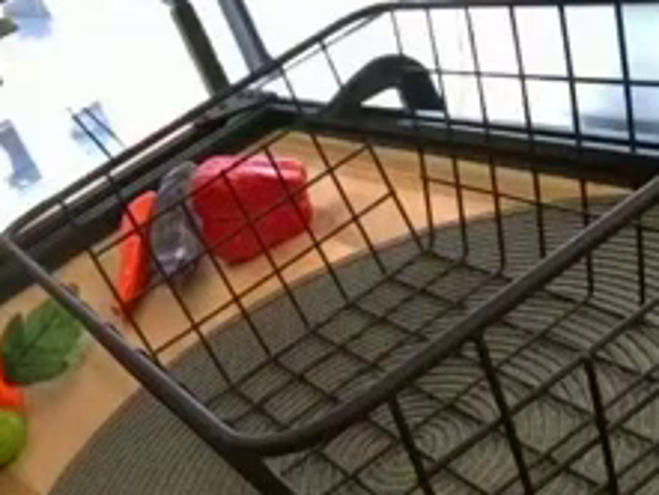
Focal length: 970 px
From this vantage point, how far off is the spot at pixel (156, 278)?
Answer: 63cm or so.
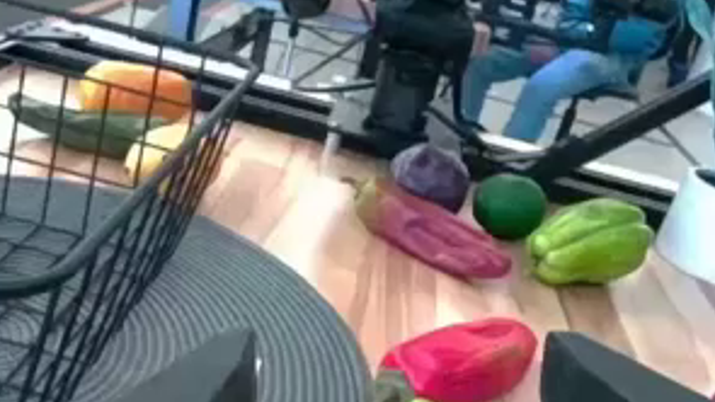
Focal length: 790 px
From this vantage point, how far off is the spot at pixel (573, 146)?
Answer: 72cm or so.
